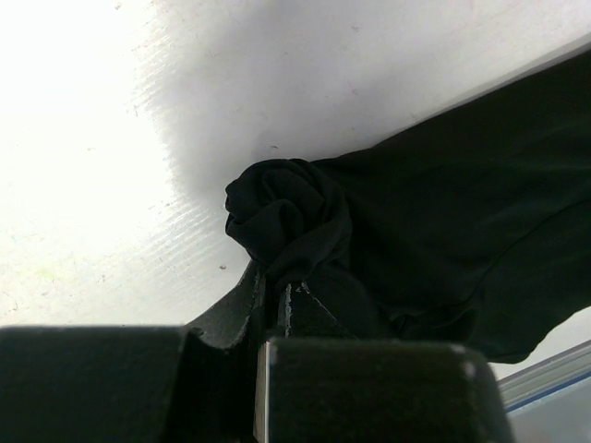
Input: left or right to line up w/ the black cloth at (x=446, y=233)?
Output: right
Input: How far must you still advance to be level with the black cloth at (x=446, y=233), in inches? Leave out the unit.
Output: 1.1
